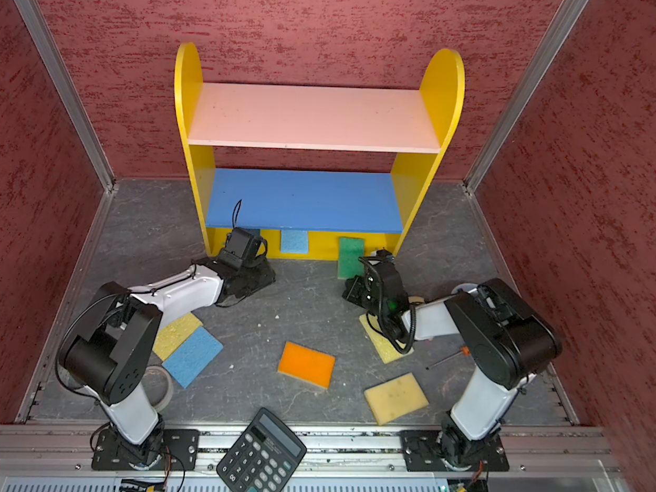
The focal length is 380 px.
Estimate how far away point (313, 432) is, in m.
0.785
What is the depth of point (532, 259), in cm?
99.4
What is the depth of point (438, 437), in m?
0.766
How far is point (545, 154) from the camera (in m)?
0.953
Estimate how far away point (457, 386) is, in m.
0.844
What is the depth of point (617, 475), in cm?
73.5
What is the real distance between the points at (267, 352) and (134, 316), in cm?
47.8
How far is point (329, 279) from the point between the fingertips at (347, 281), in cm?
4.8
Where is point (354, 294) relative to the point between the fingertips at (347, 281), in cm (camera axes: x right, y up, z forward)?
-0.3, -1.4, -10.6
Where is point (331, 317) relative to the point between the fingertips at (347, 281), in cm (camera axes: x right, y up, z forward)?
-5.0, -8.1, -6.0
